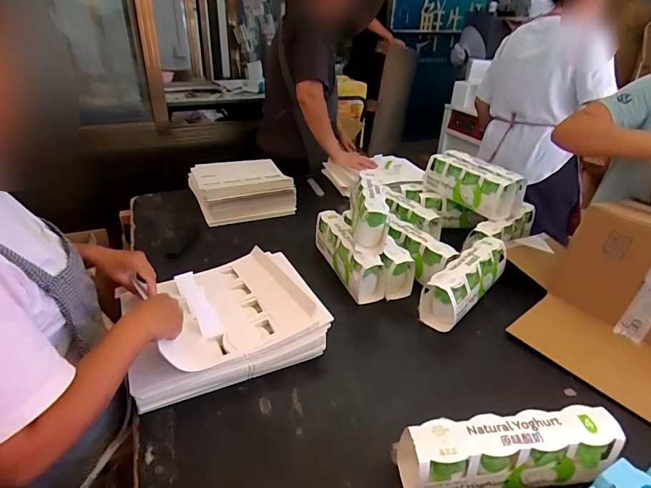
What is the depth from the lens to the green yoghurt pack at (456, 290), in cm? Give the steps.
Opposite edges: (501, 240), (422, 323)
Actual span across the line of sight ≈ 24.6 cm
Span in pixels = √((501 − 422)² + (323 − 240)²) = 115 px
Focal length ≈ 400 px
Depth = focal length × actual span ÷ span in pixels = 400 × 24.6 ÷ 115 = 85.6 cm
